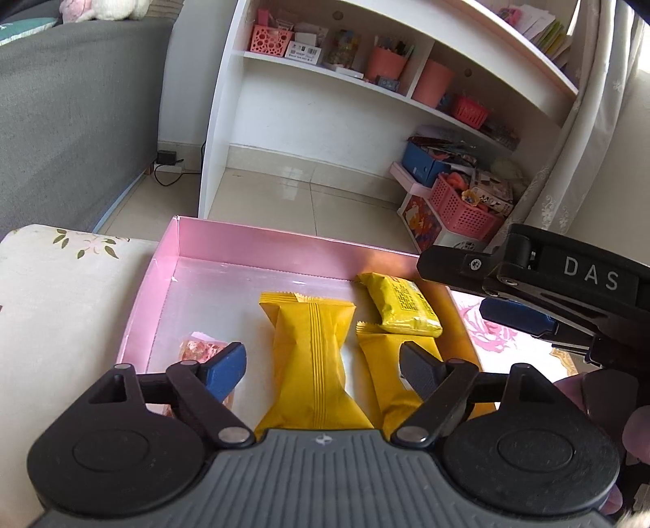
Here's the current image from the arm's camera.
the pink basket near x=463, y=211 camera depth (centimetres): 78.7
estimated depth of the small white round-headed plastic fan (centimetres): not in frame
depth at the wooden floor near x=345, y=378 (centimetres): not in frame
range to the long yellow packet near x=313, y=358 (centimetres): 17.4
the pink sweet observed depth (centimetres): 17.4
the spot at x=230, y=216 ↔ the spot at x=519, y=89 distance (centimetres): 85.9
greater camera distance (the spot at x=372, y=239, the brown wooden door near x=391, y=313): not found
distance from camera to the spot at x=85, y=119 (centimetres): 37.9
